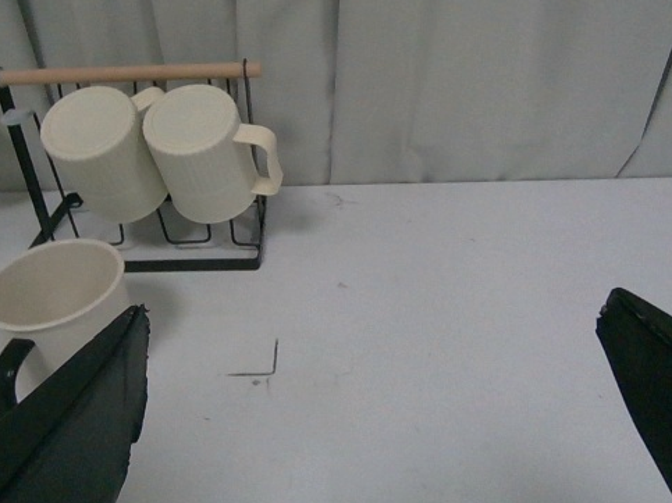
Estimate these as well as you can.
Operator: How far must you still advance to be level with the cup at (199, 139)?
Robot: Around 300 millimeters
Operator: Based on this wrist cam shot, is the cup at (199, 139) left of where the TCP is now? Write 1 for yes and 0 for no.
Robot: 1
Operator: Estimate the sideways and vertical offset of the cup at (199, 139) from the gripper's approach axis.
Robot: 89 millimeters to the left; 109 millimeters down
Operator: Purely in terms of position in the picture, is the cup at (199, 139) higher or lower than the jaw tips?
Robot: Higher
